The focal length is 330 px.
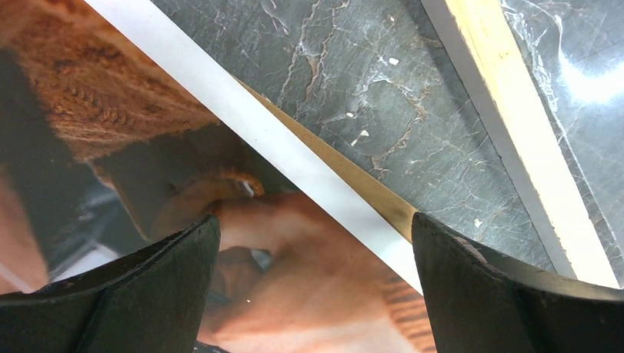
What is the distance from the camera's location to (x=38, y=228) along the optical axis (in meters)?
0.150

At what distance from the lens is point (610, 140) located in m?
0.148

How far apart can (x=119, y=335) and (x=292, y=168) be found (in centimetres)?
8.7

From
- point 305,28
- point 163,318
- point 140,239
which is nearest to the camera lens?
point 163,318

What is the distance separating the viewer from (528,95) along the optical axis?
13.9cm

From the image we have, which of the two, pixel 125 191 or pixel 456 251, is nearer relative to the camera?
pixel 456 251

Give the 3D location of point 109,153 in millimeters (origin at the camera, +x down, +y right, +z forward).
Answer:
(-10, -84, 139)

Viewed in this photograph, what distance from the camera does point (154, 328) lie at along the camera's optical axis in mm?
89

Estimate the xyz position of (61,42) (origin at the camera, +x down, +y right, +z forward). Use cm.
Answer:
(-4.9, -9.2, 12.3)

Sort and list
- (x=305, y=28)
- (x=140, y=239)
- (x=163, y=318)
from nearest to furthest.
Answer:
(x=163, y=318), (x=305, y=28), (x=140, y=239)

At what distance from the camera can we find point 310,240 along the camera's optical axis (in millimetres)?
157

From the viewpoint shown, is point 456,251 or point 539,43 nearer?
point 456,251

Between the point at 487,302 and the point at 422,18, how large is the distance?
104mm

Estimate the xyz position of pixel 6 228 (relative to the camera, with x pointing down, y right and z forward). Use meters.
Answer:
(0.023, -0.137, 0.150)

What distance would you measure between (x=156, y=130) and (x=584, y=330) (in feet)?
0.471

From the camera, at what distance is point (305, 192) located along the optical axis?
148mm

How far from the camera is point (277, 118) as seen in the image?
137mm

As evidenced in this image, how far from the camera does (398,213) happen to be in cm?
15.4

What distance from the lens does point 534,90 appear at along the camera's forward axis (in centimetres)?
13.8

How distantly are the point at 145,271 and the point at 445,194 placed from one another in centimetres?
12.7

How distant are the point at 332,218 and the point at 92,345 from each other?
103 millimetres

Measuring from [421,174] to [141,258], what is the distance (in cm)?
11.6

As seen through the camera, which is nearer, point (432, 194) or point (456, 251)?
point (456, 251)
